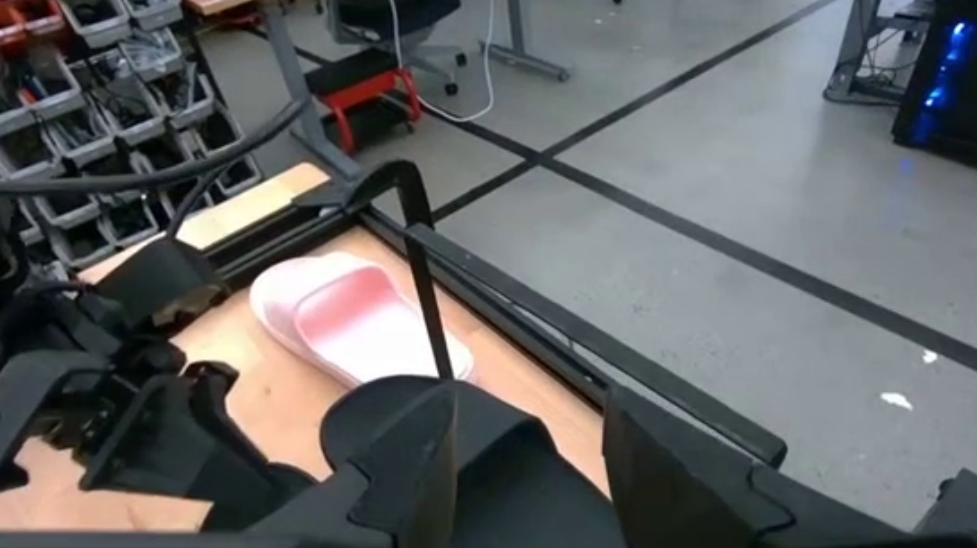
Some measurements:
Operator: State the lateral offset of the pink slide seen at x=332, y=308 with respect to the gripper tips. [mm] A rough figure will do. Answer in a sentence.
Robot: Compared with the fingertips, the pink slide seen at x=332, y=308 sits off to the side by 129 mm left.
Operator: What advance is still needed to bring the fingertips level with the pink slide seen at x=332, y=308 (mm)? A rough figure will do. Answer in a sentence.
Robot: Looking down the gripper's axis, the fingertips are behind the pink slide seen at x=332, y=308 by 362 mm.
